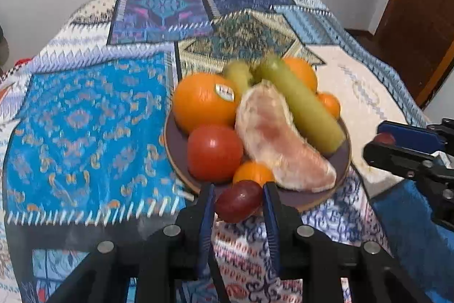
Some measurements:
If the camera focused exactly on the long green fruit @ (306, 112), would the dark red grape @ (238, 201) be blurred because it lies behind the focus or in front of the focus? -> in front of the focus
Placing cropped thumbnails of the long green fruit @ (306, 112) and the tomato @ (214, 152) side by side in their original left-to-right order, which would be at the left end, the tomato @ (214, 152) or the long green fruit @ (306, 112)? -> the tomato
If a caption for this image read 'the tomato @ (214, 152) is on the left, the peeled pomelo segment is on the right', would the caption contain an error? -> no
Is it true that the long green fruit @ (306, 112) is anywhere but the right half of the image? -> no
